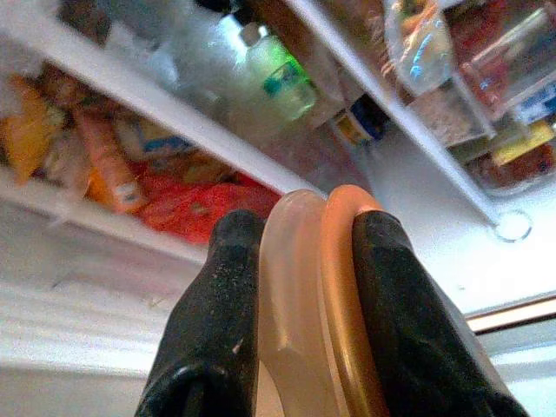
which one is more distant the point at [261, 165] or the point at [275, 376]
The point at [261, 165].
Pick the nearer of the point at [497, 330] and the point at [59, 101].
The point at [59, 101].
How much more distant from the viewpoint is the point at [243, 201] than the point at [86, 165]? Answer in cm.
About 7.5 cm.
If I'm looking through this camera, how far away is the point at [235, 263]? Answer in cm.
About 7.0 cm.
